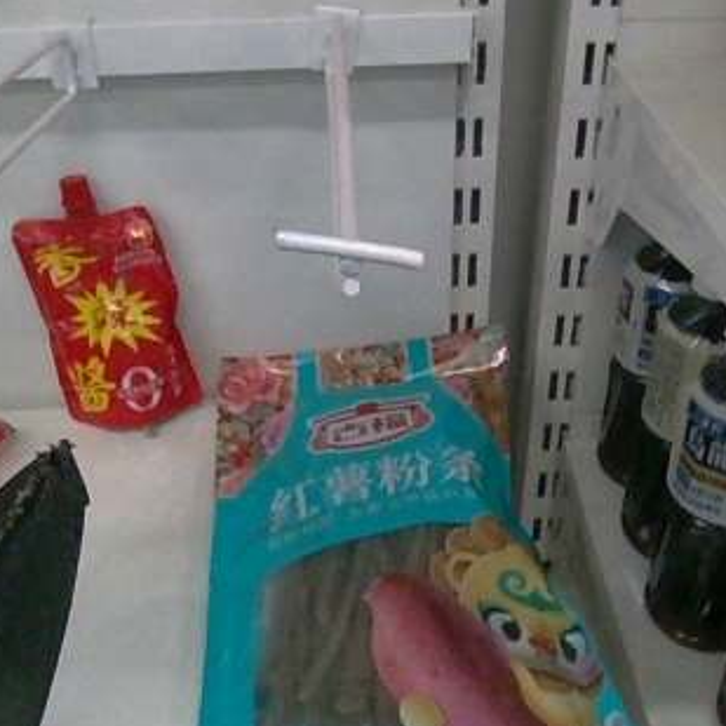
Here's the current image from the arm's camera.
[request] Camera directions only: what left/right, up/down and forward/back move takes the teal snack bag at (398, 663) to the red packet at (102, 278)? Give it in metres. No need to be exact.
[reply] left 0.19 / up 0.17 / forward 0.18
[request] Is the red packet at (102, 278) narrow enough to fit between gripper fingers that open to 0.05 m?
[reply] Nope
